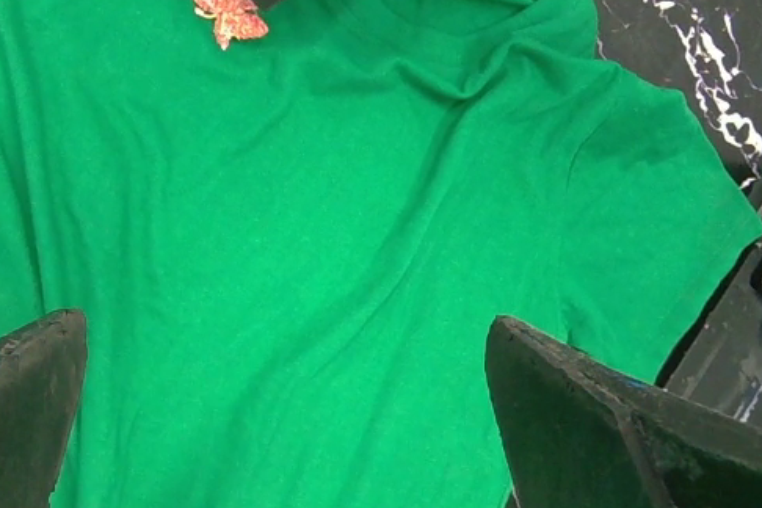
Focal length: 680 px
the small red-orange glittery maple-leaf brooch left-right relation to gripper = left
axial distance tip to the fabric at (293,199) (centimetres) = 16.4
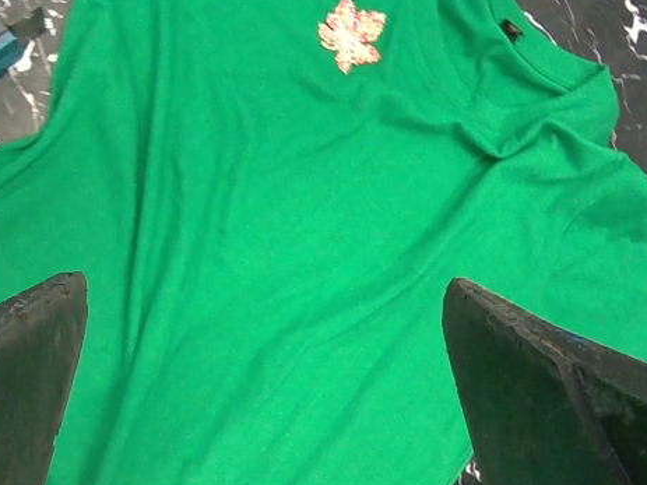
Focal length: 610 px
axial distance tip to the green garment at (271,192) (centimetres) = 17.2
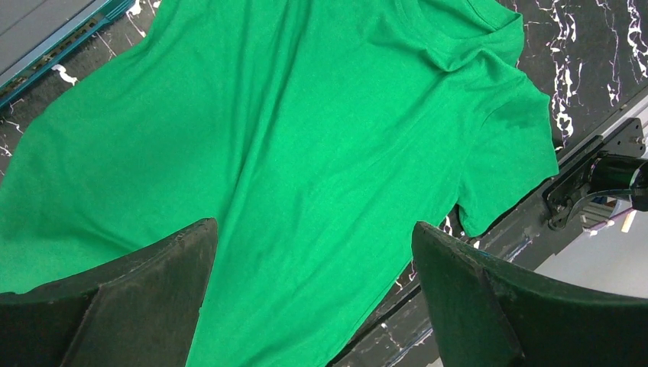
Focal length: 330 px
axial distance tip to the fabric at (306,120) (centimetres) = 18.0
